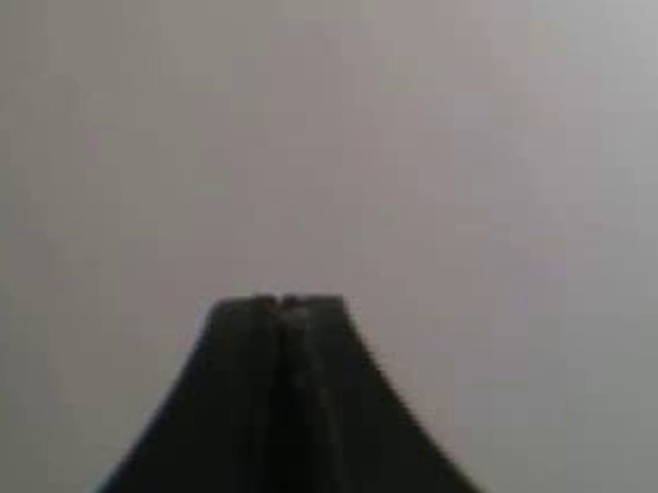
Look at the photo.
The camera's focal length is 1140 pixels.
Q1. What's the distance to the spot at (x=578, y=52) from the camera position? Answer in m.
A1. 0.720 metres.

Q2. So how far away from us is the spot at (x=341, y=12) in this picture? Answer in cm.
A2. 65.9 centimetres.

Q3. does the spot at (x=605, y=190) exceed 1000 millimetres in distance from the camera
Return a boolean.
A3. False

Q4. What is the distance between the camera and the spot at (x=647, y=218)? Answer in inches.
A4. 28.2 inches.

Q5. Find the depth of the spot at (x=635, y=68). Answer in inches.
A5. 29.0 inches.

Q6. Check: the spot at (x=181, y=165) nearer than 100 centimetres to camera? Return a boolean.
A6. True

